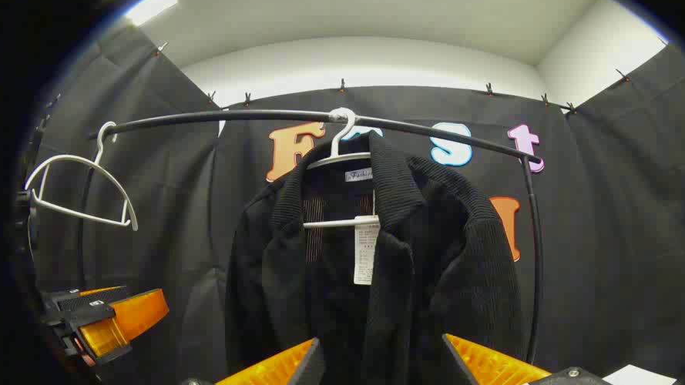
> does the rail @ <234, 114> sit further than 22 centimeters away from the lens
yes
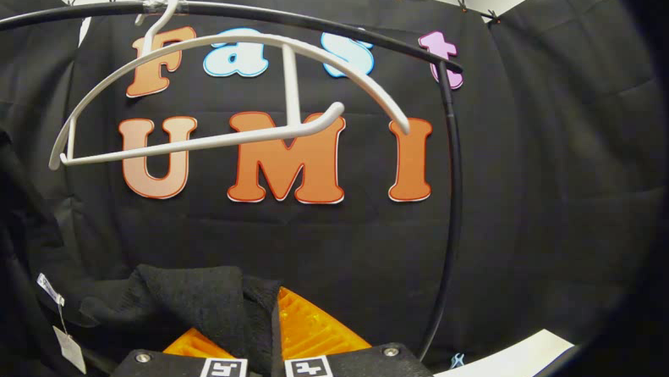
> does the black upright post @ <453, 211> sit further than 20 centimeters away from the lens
yes
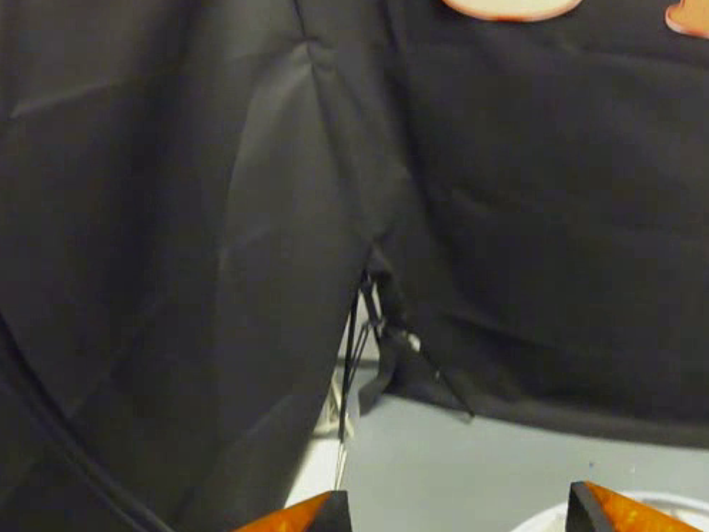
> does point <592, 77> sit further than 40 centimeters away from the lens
yes
